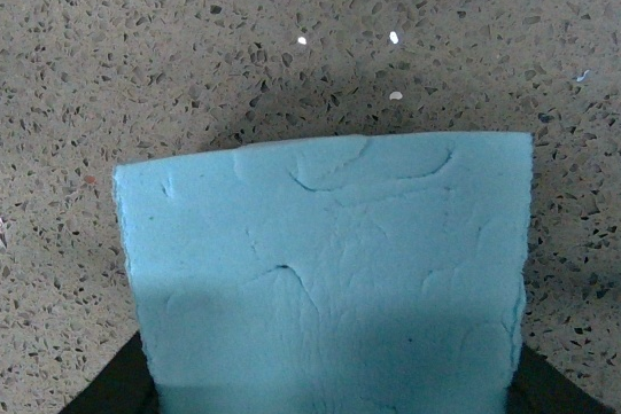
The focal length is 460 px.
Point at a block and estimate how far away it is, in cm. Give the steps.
Position in the image: (328, 284)
Endpoints: (132, 291), (524, 291)
Span in pixels = 524 - 132 = 392 px
Physical span ≈ 6.0 cm
Depth = focal length * physical span / span in pixels = 460 * 6.0 / 392 = 7.0 cm
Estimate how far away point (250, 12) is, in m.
0.122
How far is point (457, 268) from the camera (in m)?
0.068
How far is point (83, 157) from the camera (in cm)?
13.3
